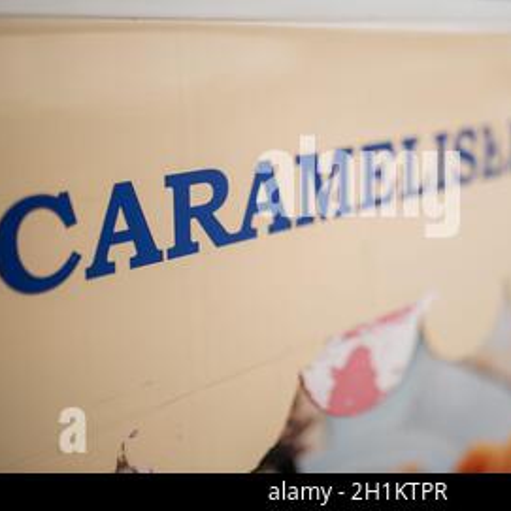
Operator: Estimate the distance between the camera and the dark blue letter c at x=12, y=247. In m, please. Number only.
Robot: 1.29
